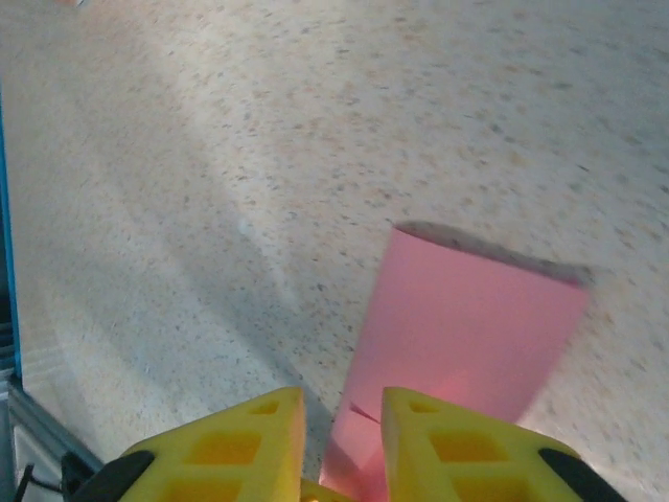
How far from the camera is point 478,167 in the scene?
0.179m

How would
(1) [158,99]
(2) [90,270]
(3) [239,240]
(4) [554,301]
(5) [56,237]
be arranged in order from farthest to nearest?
(5) [56,237] → (2) [90,270] → (1) [158,99] → (3) [239,240] → (4) [554,301]

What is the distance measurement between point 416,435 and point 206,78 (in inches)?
10.93

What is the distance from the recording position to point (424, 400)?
3.21 inches

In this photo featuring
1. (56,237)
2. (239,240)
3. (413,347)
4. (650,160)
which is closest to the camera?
(650,160)

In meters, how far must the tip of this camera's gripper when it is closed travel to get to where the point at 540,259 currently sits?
0.116

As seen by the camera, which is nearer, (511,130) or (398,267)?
(511,130)

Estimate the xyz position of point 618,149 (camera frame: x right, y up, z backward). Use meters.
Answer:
(0.103, 0.039, -0.148)

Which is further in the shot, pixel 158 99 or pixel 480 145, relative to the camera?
pixel 158 99

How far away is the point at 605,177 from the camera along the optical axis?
152mm

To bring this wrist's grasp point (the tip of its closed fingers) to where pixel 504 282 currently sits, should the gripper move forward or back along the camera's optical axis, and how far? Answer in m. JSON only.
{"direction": "forward", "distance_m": 0.084}

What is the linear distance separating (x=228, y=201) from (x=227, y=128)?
4.8 centimetres

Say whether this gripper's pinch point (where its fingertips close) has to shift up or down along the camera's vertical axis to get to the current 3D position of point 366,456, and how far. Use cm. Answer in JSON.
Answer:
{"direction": "down", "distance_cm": 7.7}

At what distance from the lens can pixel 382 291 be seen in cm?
21.4

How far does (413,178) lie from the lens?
19.7 cm

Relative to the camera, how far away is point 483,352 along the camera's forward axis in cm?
18.6

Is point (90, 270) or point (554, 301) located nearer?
point (554, 301)

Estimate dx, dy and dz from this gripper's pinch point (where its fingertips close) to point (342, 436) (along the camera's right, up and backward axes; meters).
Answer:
(0.002, -0.071, -0.145)

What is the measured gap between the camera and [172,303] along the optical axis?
33.0cm

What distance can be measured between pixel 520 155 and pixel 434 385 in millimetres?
114

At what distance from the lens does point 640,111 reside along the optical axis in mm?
144

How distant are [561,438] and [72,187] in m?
0.466

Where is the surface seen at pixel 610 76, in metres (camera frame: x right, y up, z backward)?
(0.100, 0.065, -0.147)

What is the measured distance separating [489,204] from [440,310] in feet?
0.178

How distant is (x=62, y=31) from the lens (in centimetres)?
39.6

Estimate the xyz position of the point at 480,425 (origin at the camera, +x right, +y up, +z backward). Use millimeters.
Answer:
(25, -29, -71)

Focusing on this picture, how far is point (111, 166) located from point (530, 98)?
34.7cm
